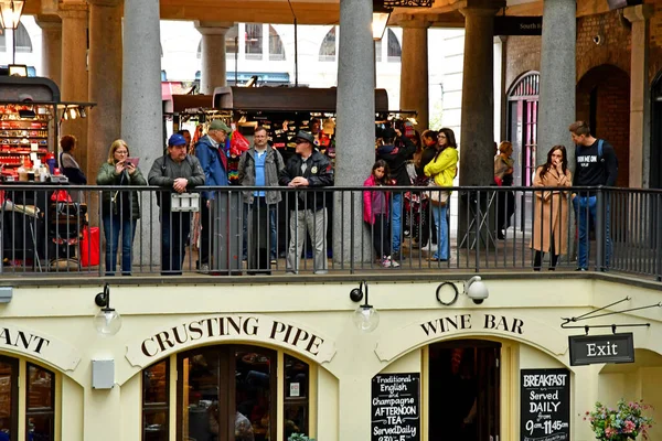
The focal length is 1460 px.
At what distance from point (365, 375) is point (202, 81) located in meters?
15.8

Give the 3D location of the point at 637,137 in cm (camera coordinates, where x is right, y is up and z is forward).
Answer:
(446, 121, 2123)

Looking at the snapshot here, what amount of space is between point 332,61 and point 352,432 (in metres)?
40.4

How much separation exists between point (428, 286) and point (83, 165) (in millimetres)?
12321

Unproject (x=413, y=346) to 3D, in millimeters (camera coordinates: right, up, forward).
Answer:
(895, -1375, 15883)

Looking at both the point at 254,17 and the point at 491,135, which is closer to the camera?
the point at 491,135

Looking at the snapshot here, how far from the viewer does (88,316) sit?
15.0 m

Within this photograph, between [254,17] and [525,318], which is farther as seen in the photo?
[254,17]

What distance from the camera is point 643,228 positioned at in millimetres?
15805

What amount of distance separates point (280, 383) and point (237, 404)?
550 millimetres

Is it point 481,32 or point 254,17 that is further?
point 254,17

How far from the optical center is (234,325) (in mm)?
15445

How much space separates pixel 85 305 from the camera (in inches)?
589

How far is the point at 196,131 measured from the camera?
24.4m

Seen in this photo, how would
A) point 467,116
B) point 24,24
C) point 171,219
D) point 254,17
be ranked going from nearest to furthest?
point 171,219 → point 467,116 → point 254,17 → point 24,24

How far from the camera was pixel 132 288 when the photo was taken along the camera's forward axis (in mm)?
15078

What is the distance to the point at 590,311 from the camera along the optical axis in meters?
16.1

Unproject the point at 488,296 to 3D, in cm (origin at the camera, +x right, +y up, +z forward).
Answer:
(169, -81, 1572)

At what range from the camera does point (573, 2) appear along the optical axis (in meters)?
16.9

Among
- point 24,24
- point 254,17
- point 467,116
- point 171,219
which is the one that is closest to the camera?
point 171,219

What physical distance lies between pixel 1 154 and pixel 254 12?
28.2ft

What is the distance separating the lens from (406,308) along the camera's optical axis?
15.8 m

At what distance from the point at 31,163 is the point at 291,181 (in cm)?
498
